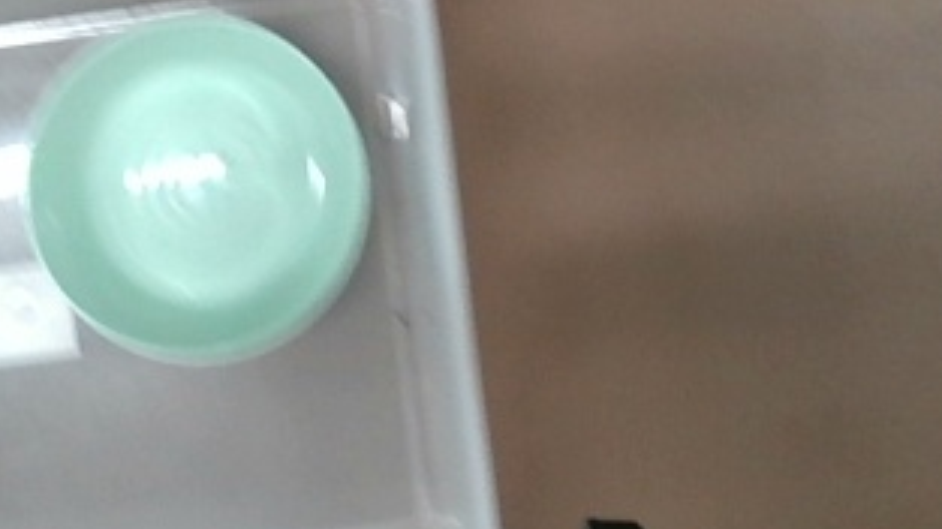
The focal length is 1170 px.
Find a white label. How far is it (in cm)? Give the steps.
Pixel: (13, 314)
Edges: (7, 268), (21, 363)
Span in pixels = √((21 − 7)² + (363 − 268)²) = 96 px
Physical span ≈ 3.7 cm
Distance = focal length × physical span / span in pixels = 1170 × 3.7 / 96 = 45.1 cm
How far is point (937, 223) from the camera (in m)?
0.44
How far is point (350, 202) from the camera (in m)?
0.42
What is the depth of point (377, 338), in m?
0.44
